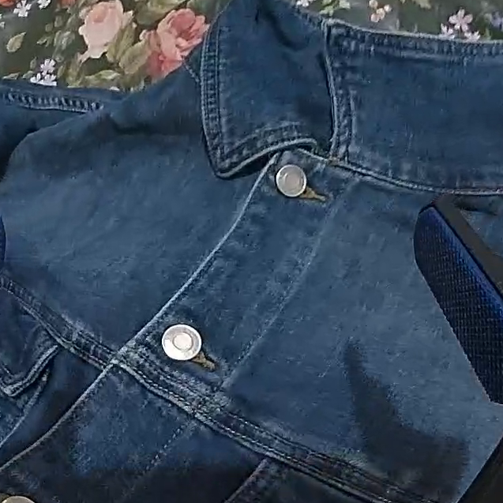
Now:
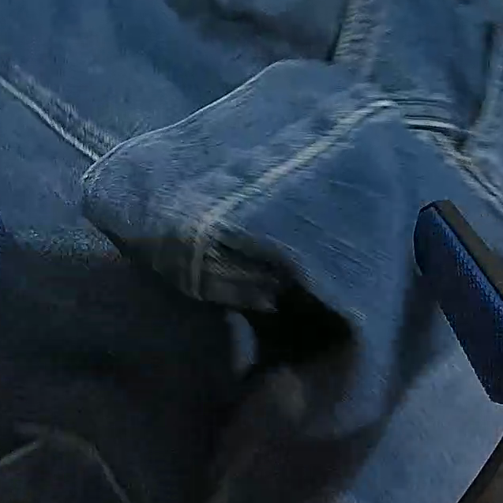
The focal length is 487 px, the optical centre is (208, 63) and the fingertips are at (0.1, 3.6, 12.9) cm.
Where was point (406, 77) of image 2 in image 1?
[255, 120]
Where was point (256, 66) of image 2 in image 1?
[155, 158]
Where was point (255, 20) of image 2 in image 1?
[145, 126]
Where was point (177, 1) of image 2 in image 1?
[94, 135]
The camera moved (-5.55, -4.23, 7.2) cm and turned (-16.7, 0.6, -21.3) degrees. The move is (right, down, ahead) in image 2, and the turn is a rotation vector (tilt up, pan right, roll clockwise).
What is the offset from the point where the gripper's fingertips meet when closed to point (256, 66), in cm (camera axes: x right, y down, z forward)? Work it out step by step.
In image 1: (155, 158)
Lens distortion: small
Corrected for the turn = (155, 158) rotated by (16.7, -0.6, 21.3) degrees = (146, -9)
Parallax in x = 146 − 256 = -110 px
Pixels from centre = 146 − 208 = -62 px
Depth = (focal length × move right − pixels from centre × move ahead) / parallax = (487 × (-5.55) − (-62) × 7.2) / (-110) = (-2702.85 − (-446.4)) / (-110) = -2256.45 / (-110) = 20.5 cm
Right of the camera = (x − centre x) × depth / focal length = (256 − 208) × 20.5 / 487 = 2.0 cm
Down from the camera = (y − centre y) × depth / focal length = (66 − 63) × 20.5 / 487 = 0.1 cm
From the fingertips = (right, down, depth) − fingertips = (2.0, 0.1, 20.5) − (0.1, 3.6, 12.9) = (1.9, -3.5, 7.6) cm
Between the fingers? no
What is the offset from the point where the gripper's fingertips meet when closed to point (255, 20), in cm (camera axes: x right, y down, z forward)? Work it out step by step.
In image 1: (145, 126)
Lens distortion: small
Corrected for the turn = (145, 126) rotated by (16.7, -0.6, 21.3) degrees = (147, -42)
Parallax in x = 147 − 255 = -108 px
Pixels from centre = 147 − 208 = -61 px
Depth = (focal length × move right − pixels from centre × move ahead) / parallax = (487 × (-5.55) − (-61) × 7.2) / (-108) = (-2702.85 − (-439.2)) / (-108) = -2263.65 / (-108) = 21.0 cm
Right of the camera = (x − centre x) × depth / focal length = (255 − 208) × 21.0 / 487 = 2.0 cm
Down from the camera = (y − centre y) × depth / focal length = (20 − 63) × 21.0 / 487 = -1.9 cm
From the fingertips = (right, down, depth) − fingertips = (2.0, -1.9, 21.0) − (0.1, 3.6, 12.9) = (1.9, -5.5, 8.1) cm
Between the fingers? no
